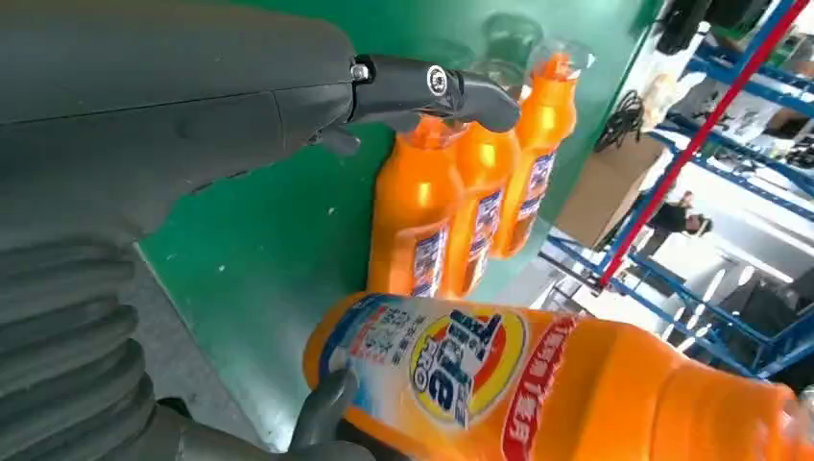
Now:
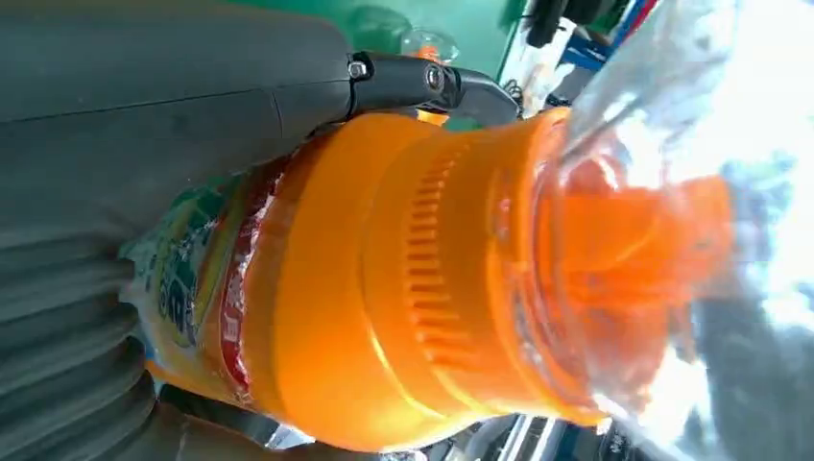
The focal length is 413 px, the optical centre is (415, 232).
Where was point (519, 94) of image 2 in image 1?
[639, 105]
